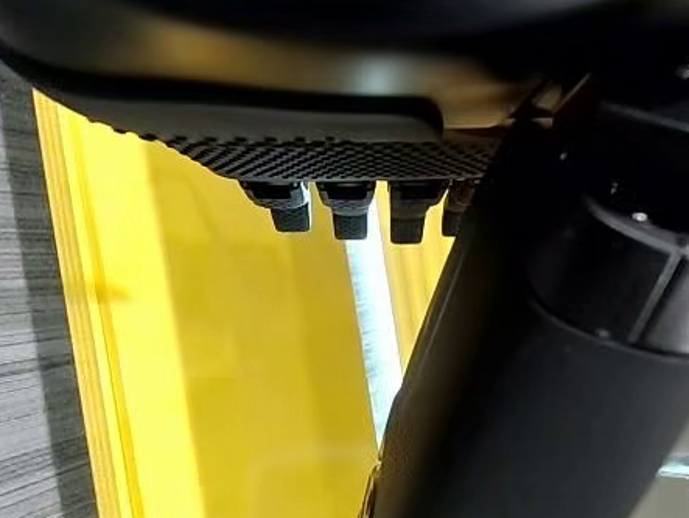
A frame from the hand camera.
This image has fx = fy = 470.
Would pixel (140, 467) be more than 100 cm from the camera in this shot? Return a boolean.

false

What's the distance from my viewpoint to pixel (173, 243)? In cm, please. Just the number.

60.8

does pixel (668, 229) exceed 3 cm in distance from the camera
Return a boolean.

true

